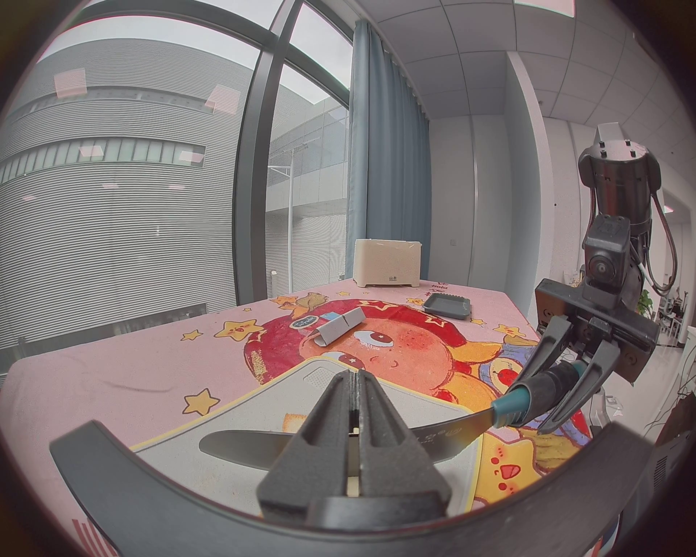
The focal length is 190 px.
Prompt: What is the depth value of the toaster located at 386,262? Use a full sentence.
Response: The image puts the toaster located at 386,262 at a depth of 625 mm.

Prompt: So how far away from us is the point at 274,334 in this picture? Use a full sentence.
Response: Measured from the camera, the point at 274,334 is 289 mm away.

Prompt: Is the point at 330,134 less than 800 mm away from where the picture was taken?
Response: no

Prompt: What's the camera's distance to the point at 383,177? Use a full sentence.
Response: As far as I can tell, the point at 383,177 is 1066 mm from the camera.

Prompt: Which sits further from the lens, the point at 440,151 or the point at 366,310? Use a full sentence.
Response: Comparing the point at 366,310 with the point at 440,151, the object at greater depth is the point at 440,151.

